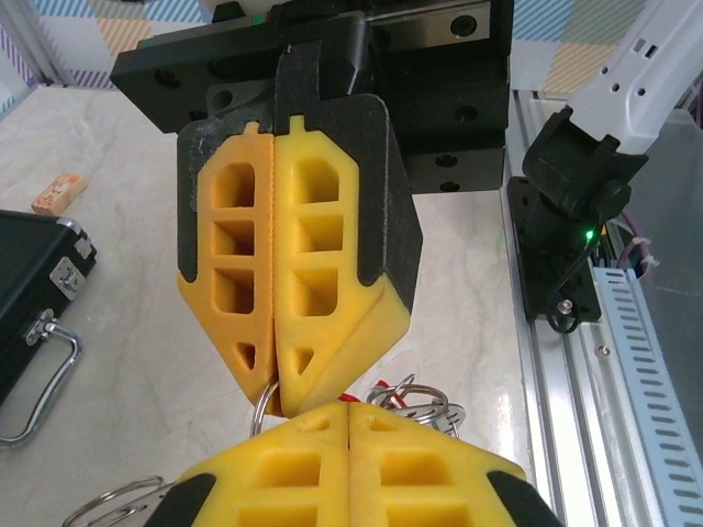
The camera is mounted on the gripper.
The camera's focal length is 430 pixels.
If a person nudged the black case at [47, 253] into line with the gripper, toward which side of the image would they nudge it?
Right.
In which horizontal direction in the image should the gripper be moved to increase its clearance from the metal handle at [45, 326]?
Right.
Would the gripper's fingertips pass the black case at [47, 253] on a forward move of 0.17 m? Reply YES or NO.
NO.
